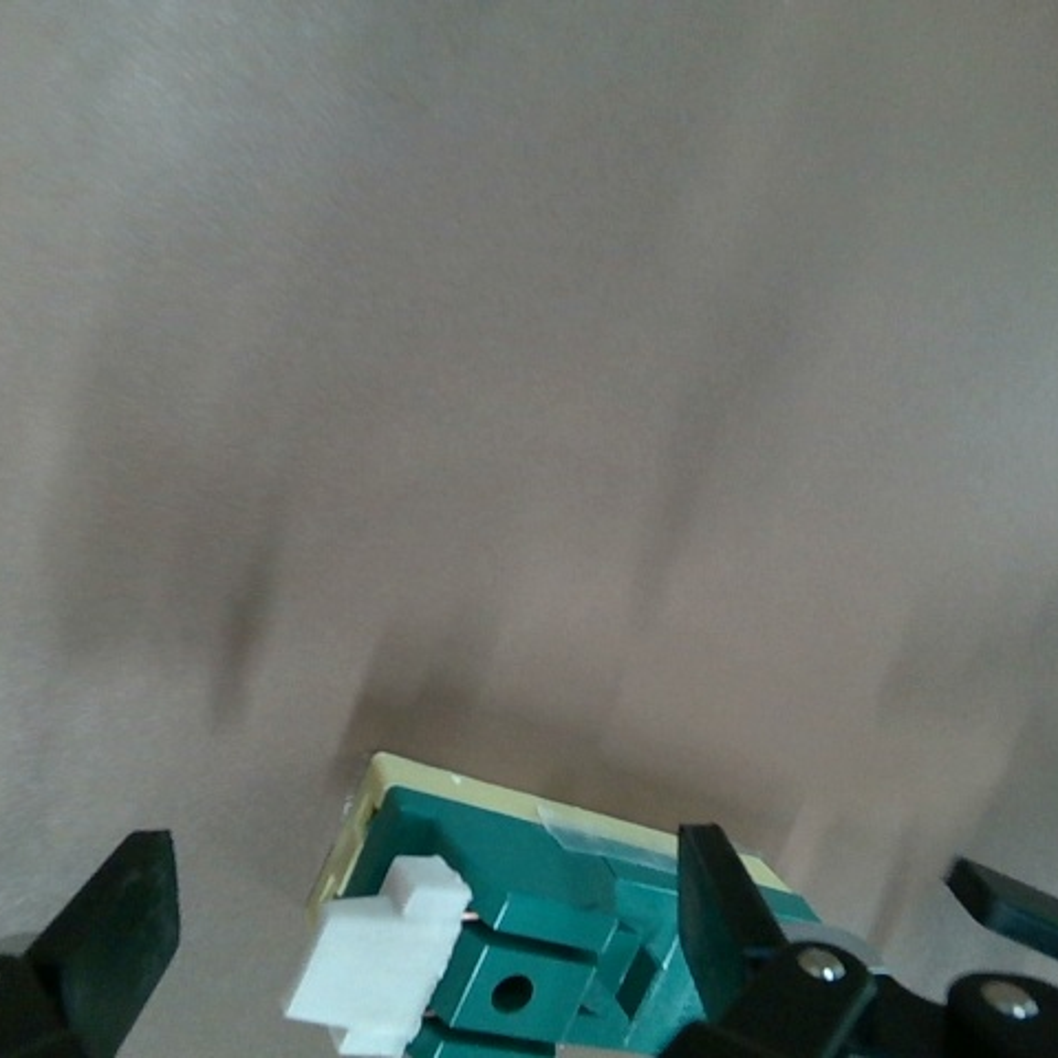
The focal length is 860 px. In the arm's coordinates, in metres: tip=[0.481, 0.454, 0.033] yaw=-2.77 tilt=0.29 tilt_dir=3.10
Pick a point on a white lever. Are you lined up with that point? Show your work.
White lever: pixel (378, 962)
Going straight down, the gripper lands at: (427, 842)
Error right in the image ≈ -0.012 m
Error up in the image ≈ -0.014 m
Image right, in the arm's axes = (cos(yaw), sin(yaw)) = (cos(-2.77), sin(-2.77)) = (-0.932, -0.363)
Image up, in the arm's axes = (-sin(yaw), cos(yaw)) = (0.363, -0.932)
Move = error right × image right + error up × image up = -0.012 × (-0.932, -0.363) + (-0.014) × (0.363, -0.932) = (0.006, 0.017) m
New position = tip + move = (0.481, 0.454) + (0.006, 0.017) = (0.487, 0.471) m
Length of the move = √(0.006² + 0.017²) = 0.018 m
Lined up (within 0.02 m)? 0.018 < 0.02, so yes
